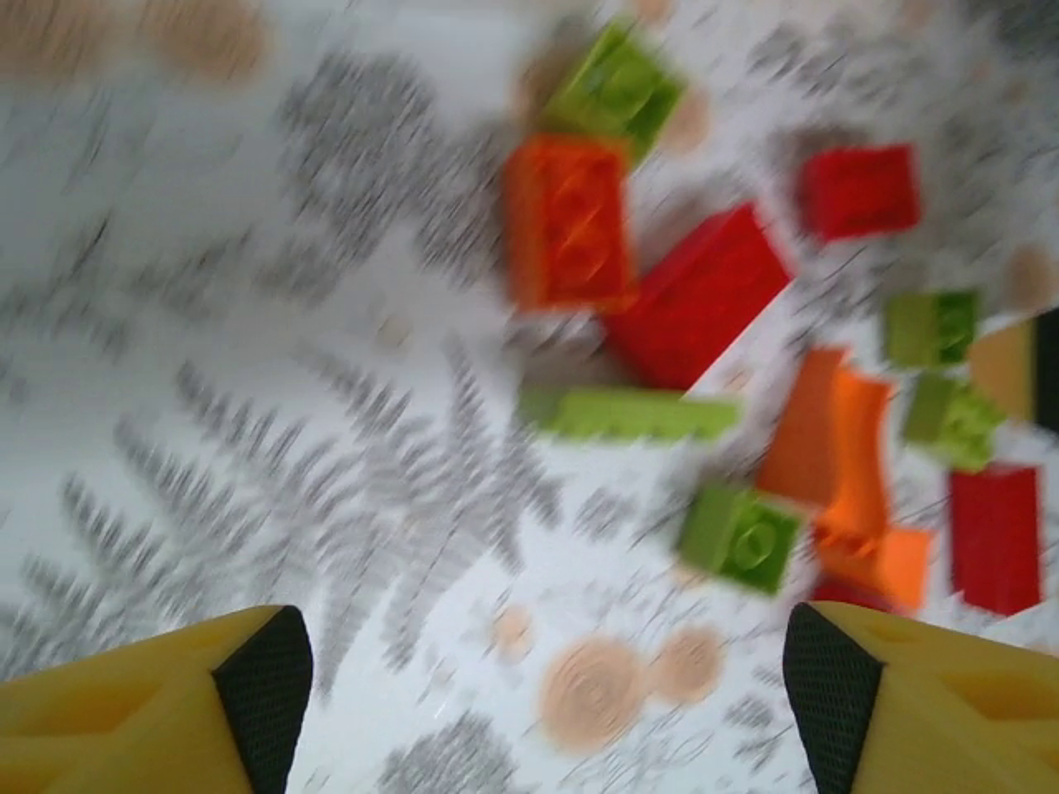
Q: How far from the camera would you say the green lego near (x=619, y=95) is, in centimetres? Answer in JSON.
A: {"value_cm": 19.3}
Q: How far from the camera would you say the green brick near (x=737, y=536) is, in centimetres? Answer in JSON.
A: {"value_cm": 21.8}
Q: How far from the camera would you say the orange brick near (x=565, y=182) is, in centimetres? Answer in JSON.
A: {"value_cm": 18.6}
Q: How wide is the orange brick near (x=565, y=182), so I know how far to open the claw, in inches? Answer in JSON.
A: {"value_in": 1.4}
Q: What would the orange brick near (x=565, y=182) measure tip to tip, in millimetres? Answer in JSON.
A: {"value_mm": 49}
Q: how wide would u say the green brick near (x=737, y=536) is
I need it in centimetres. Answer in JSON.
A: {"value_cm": 3.7}
